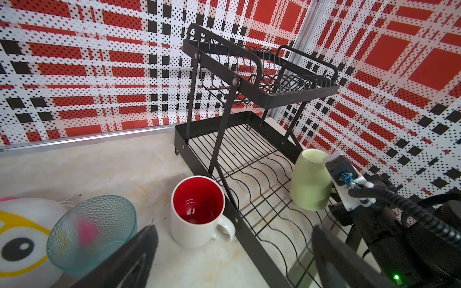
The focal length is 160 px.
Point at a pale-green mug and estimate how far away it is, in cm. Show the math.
Location: (311, 179)
Edge pixels: (308, 209), (315, 149)
Apparent size = √((315 - 308)² + (209 - 149)²) = 60 px
Actual size ≈ 12.1 cm
Distance = focal length · actual size / apparent size = 160 · 12.1 / 60 = 32.3 cm
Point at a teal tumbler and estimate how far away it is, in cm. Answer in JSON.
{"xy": [98, 226], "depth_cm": 22.4}
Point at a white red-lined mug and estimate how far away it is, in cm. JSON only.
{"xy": [197, 196], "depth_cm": 30.6}
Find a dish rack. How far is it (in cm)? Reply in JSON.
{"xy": [233, 149], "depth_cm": 48.8}
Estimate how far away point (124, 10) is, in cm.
32.5
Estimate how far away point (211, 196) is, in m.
0.300
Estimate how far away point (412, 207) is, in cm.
15.0
